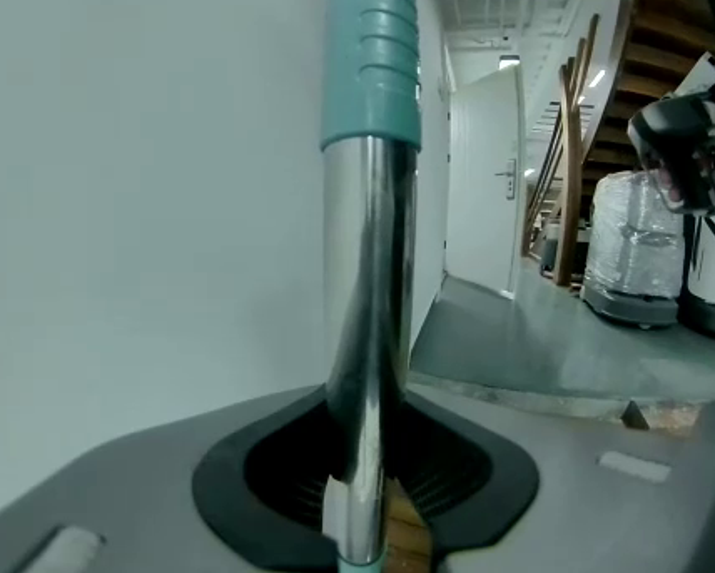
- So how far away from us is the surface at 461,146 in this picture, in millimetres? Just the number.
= 2170
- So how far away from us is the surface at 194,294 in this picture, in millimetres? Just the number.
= 182
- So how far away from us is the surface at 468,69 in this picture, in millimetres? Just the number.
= 2030
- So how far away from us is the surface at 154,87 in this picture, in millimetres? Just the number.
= 114
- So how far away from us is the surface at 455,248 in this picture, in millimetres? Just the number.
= 2472
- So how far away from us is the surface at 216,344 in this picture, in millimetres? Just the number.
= 208
